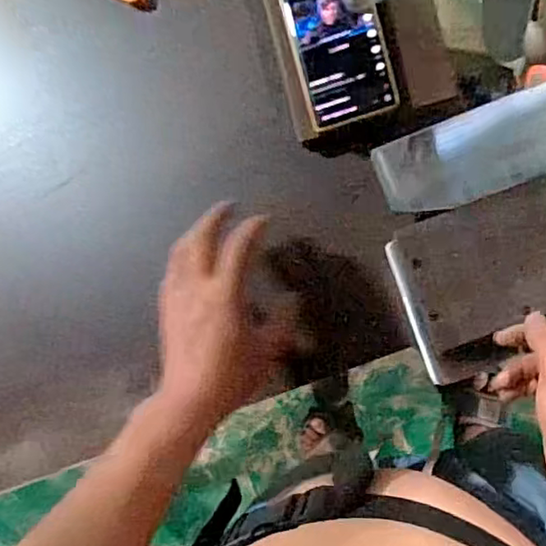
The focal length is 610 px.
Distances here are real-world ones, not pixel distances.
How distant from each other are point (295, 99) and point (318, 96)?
23mm

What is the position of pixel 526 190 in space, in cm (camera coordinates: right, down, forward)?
(21.3, -6.8, 49.6)

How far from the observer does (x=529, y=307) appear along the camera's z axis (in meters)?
0.479

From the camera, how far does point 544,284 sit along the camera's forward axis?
0.476 m

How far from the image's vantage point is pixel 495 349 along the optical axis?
493 millimetres

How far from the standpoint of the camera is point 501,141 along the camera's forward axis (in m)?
0.510

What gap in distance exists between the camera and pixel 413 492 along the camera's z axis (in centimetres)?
41.3

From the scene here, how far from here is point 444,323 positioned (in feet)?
1.672

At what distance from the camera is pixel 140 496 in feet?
1.381

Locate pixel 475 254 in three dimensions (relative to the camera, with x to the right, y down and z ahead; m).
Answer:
(0.174, -0.015, 0.508)

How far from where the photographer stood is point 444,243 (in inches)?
20.42

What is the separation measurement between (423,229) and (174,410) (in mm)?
254

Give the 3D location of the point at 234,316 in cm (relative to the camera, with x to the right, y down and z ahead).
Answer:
(-2.6, 3.6, 48.2)

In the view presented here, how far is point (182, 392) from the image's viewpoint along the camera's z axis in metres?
0.452
